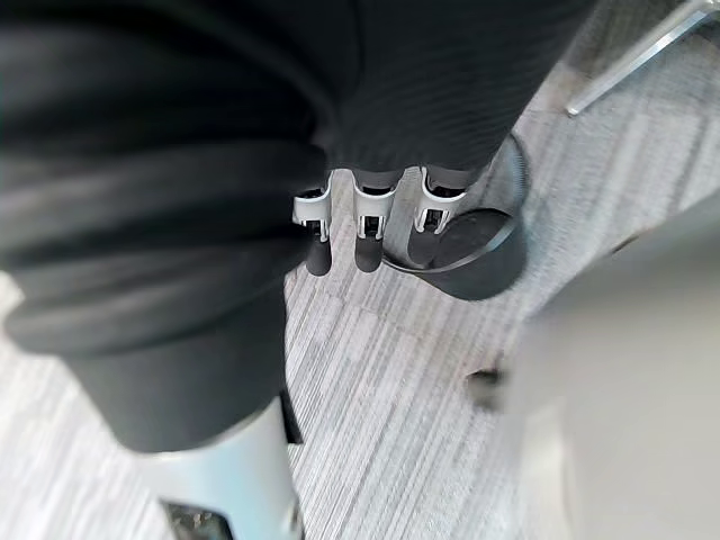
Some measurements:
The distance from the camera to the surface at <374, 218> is 15 cm.
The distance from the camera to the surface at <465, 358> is 58 cm.
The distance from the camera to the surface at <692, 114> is 48 cm.
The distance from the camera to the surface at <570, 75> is 57 cm.
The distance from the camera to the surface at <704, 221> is 15 cm.
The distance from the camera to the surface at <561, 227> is 55 cm.
